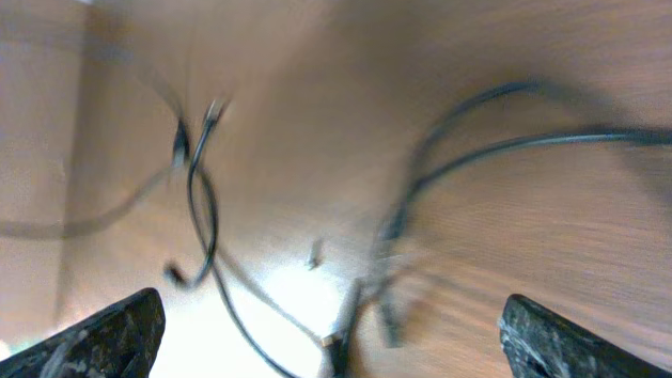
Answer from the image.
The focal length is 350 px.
Prompt: Tell me how far into the scene the surface at (427, 288) sits, measured from the camera.
Response: 224mm

Prompt: Which of the surface at (175, 321) and the surface at (368, 138) is the camera farther from?
Response: The surface at (175, 321)

Prompt: Which object lies further away from the lens, the surface at (254, 190) or the surface at (25, 249)?
Response: The surface at (25, 249)

